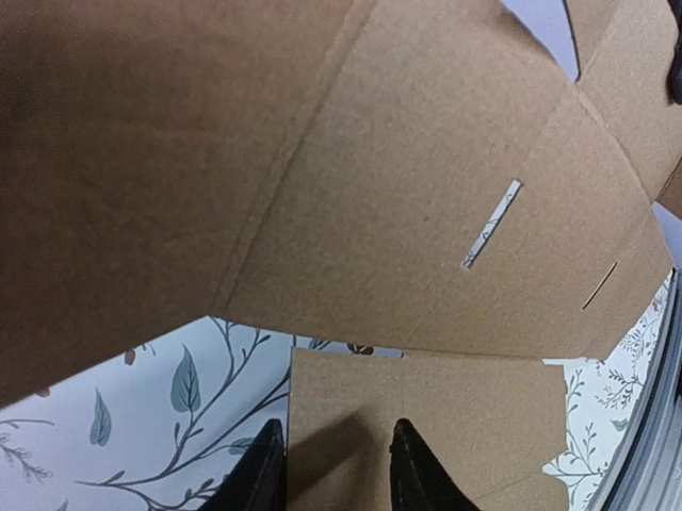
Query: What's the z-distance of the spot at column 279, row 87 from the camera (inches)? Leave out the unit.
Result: 2.5
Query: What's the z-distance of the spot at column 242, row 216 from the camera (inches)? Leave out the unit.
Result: 3.0
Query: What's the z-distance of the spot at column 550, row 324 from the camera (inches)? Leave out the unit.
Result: 6.0
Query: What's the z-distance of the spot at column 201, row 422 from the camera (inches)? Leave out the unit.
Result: 5.6
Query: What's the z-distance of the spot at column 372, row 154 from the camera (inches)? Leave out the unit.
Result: 3.0
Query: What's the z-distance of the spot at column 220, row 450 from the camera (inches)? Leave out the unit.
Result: 5.4
